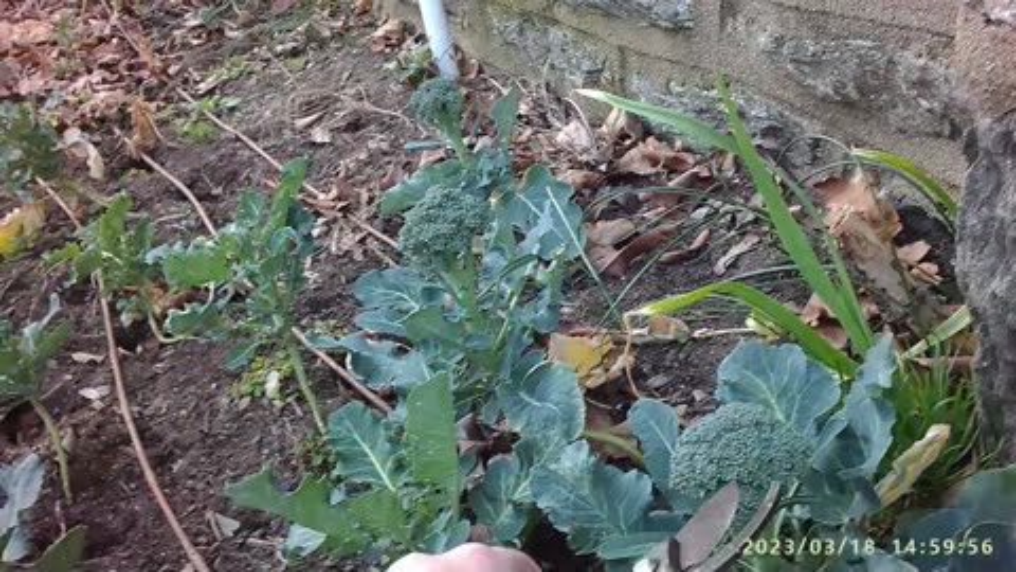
**Question:** what is distance of the small stick at (297, 333) to the camera
Write numbers in words.
**Answer:** two hundred thirty-one centimetres

**Question:** Looking at this photo, would you say the grass blade at (799, 236) is nearer to the camera than the green broccoli floret at (737, 456)? True or false?
**Answer:** false

**Question:** Identify the one closer to the camera: the broccoli plant at (250, 278) or the broccoli leaf at (862, 420).
**Answer:** the broccoli leaf

**Question:** What's farther from the viewpoint: the spot at (909, 397) or the spot at (22, 382)?
**Answer:** the spot at (22, 382)

**Question:** Guess how far the spot at (750, 34) is from the lens. Write numbers in words.
**Answer:** two hundred thirty-seven centimetres

**Question:** Estimate depth: the spot at (24, 433). Write numbers in words.
**Answer:** two hundred twenty-six centimetres

